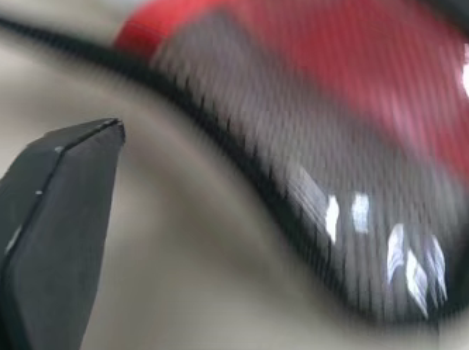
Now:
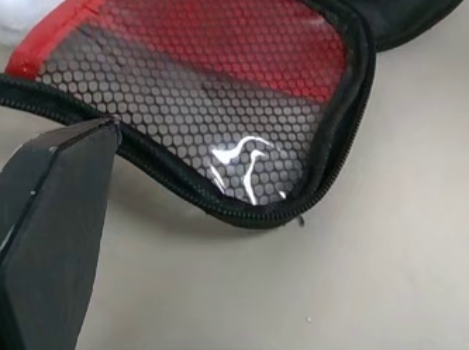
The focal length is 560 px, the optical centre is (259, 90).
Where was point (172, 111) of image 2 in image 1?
[301, 144]
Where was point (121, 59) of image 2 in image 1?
[254, 60]
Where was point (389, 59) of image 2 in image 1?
out of view
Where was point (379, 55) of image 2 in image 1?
out of view
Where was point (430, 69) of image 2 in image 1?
out of view
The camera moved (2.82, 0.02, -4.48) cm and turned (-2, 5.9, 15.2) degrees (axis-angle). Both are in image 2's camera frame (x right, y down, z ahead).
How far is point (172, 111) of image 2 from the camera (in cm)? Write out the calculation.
Match in image 1: (301, 144)
Lens distortion: small
With the camera's turn undone = (301, 144) rotated by (2, -5.9, -15.2) degrees = (254, 119)
Shift in x = 254 - 172 = 82 px
Pixels from centre = 254 - 259 = -5 px
Depth = (focal length * move right - pixels from centre * move ahead) / shift = (560 * 2.82 - (-5) * (-4.48)) / 82 = (1579.2 - 22.4) / 82 = 1556.8 / 82 = 19.0 cm
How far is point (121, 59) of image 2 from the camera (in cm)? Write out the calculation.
Match in image 1: (254, 60)
Lens distortion: small
With the camera's turn undone = (254, 60) rotated by (2, -5.9, -15.2) degrees = (186, 50)
Shift in x = 186 - 121 = 65 px
Pixels from centre = 186 - 259 = -73 px
Depth = (focal length * move right - pixels from centre * move ahead) / shift = (560 * 2.82 - (-73) * (-4.48)) / 65 = (1579.2 - 327.04) / 65 = 1252.16 / 65 = 19.3 cm
